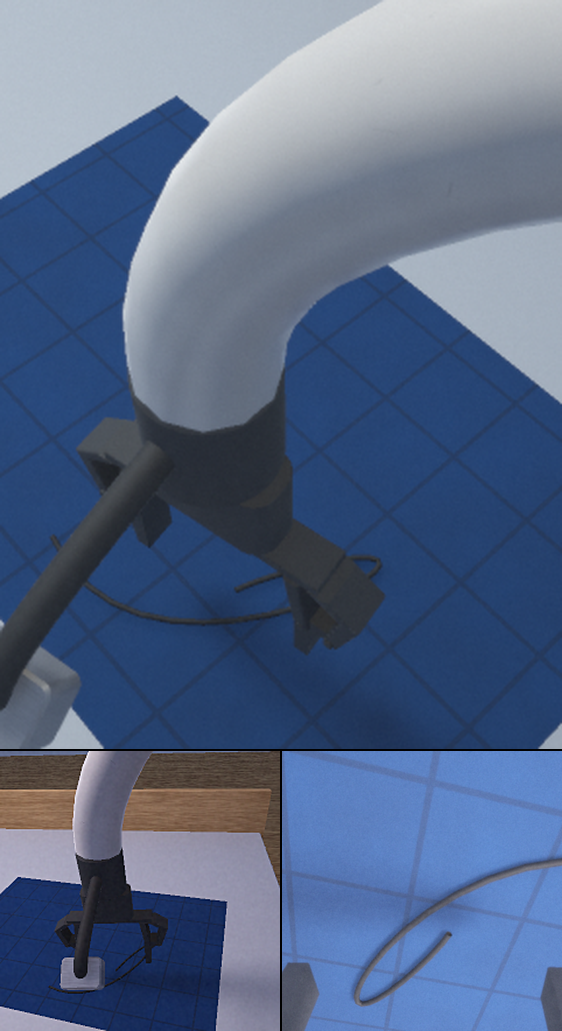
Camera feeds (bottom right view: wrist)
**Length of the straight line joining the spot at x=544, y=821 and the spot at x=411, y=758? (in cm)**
5.4cm

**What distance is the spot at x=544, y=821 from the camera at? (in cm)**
12.7cm

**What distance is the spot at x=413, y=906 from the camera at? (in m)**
0.160m

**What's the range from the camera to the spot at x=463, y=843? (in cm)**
13.8cm

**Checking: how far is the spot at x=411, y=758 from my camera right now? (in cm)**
12.1cm

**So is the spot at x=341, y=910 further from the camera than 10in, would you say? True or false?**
false

